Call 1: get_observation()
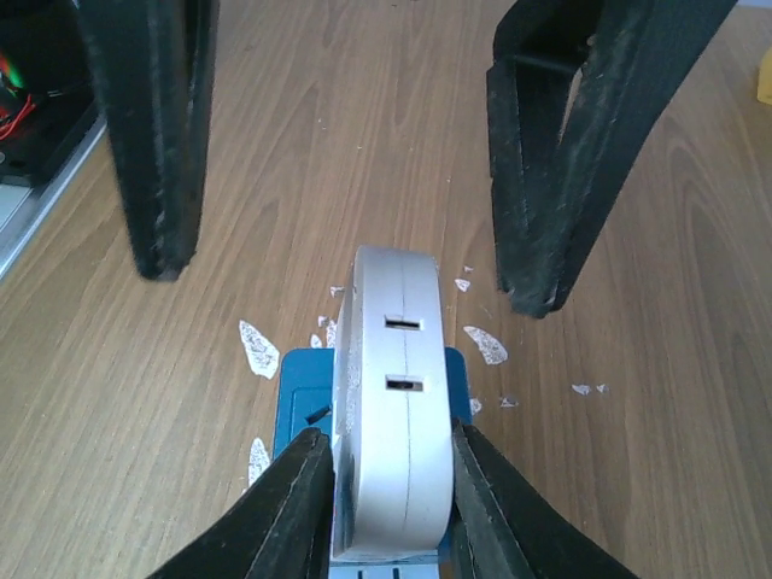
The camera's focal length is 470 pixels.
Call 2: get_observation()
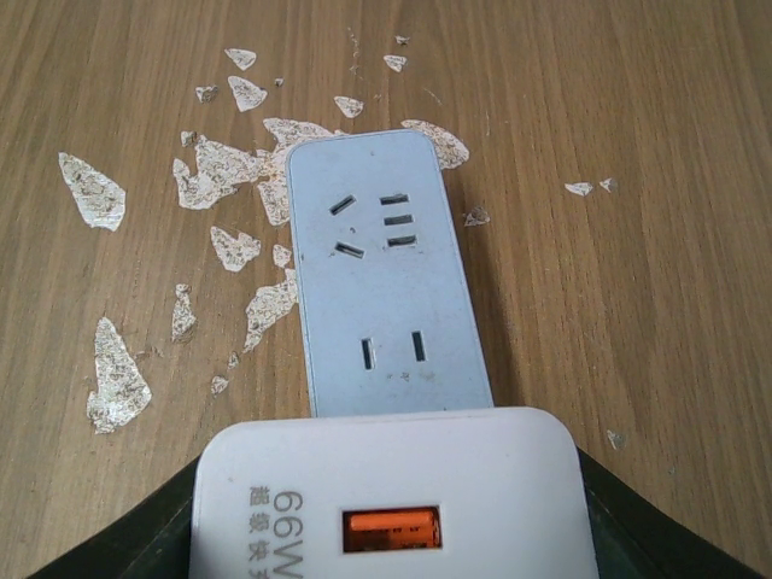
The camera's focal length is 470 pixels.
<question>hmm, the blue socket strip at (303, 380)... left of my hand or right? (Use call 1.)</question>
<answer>left</answer>
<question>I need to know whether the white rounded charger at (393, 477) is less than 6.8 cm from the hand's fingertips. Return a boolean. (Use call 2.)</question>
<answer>true</answer>
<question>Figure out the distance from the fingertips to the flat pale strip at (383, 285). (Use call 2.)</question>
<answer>approximately 4.4 cm</answer>
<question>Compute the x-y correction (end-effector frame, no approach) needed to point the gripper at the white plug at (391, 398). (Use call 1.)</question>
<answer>right by 0.0 cm; up by 1.7 cm</answer>
